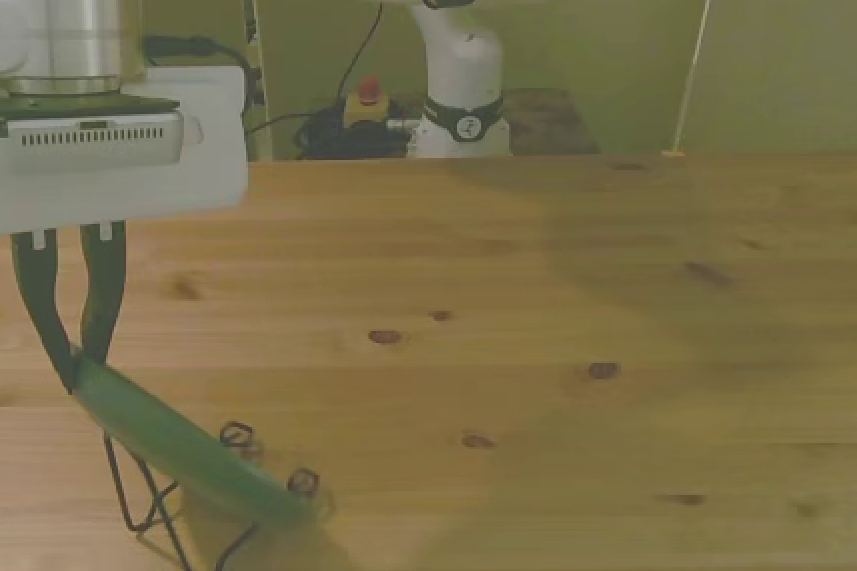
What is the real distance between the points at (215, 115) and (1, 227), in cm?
12.4
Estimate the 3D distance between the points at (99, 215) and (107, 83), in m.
0.07
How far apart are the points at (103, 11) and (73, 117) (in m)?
0.06
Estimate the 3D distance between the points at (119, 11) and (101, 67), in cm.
2.8
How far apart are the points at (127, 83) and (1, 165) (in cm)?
7.3
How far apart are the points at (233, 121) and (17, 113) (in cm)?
11.2
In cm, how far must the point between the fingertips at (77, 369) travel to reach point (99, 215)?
9.3
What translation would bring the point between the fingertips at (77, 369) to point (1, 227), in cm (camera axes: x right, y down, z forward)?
-2.0, -8.2, -5.2
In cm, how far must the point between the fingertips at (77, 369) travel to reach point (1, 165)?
13.1
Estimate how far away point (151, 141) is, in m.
0.41
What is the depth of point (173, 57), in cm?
42.0
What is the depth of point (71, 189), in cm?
39.5
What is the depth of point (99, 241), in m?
0.42
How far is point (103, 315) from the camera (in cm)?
43.0
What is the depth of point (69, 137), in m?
0.39
